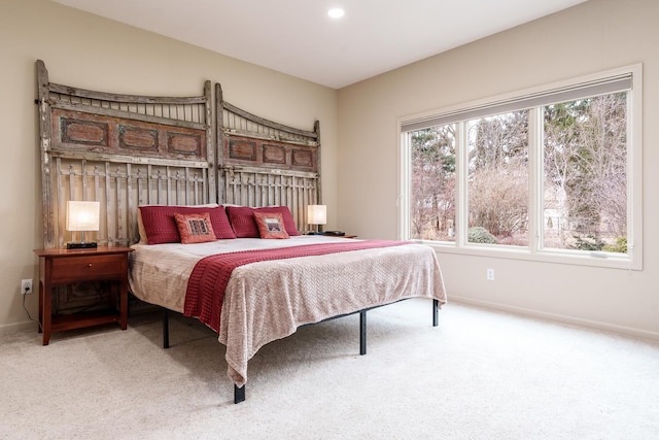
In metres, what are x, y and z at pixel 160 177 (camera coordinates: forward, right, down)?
(3.69, -1.67, -0.42)

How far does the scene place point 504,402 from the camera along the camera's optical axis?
1889 mm

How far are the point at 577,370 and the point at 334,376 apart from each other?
4.87 ft

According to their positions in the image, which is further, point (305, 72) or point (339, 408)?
point (305, 72)

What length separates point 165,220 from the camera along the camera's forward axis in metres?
3.28

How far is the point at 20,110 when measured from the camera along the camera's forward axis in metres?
2.99

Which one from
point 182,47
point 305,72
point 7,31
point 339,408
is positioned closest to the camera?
point 339,408

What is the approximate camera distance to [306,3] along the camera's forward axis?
3.13 meters

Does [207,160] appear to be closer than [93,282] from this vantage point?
No

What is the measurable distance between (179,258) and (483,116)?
319cm

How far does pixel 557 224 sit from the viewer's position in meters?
3.43

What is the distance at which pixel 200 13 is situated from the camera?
329 centimetres

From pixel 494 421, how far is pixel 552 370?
82 centimetres

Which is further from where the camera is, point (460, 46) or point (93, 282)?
point (460, 46)

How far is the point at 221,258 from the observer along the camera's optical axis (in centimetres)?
221

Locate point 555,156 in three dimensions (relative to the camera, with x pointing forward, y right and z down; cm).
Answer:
(344, 207, -58)

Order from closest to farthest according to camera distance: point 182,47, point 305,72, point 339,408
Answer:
point 339,408, point 182,47, point 305,72

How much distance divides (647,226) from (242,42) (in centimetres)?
395

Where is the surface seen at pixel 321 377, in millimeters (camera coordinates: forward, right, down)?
(2180, -45, 916)

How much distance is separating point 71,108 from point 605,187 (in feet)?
14.9

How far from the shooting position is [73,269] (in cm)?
277

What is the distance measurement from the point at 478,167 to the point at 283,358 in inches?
112

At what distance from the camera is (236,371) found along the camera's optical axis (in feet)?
6.05
